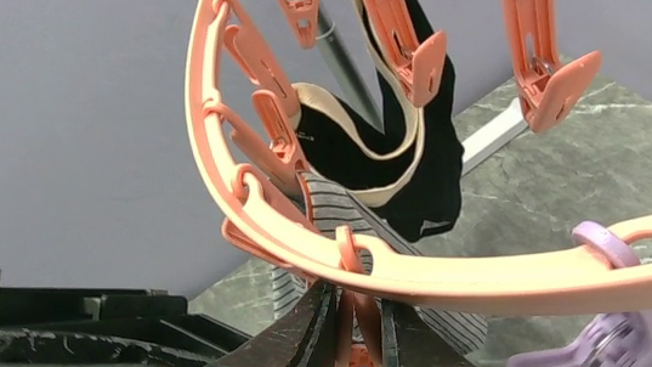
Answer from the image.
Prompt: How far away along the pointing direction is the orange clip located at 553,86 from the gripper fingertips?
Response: 0.06 meters forward.

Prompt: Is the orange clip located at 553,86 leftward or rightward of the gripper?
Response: Right.

